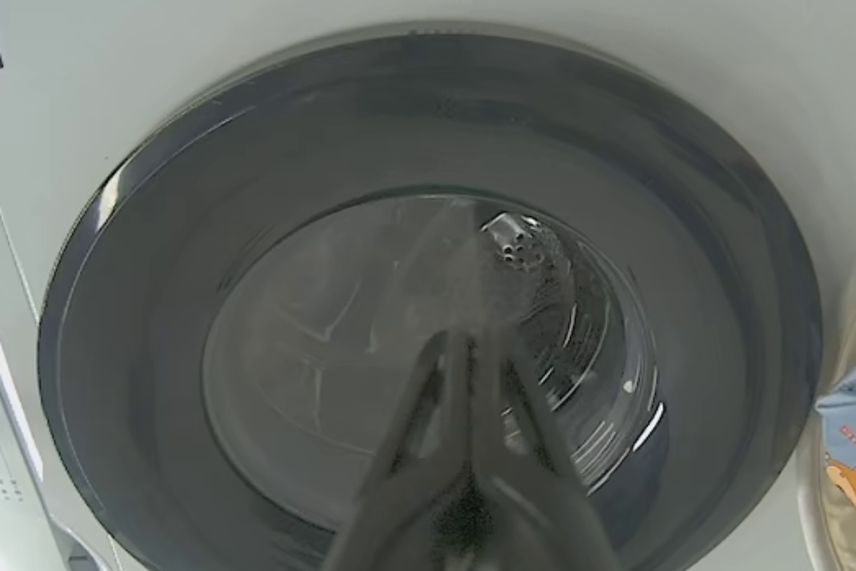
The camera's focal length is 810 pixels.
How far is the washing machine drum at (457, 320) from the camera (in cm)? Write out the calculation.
True size: about 45.1 cm
Endpoints: (39, 367), (815, 281)
Size in pixels = sqrt((815 - 39)^2 + (367 - 281)^2) = 781 px
Distance from the camera = focal length * true size / size in pixels = 810 * 45.1 / 781 = 46.8 cm
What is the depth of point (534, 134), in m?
0.423
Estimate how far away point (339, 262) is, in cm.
52.4
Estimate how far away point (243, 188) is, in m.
0.428
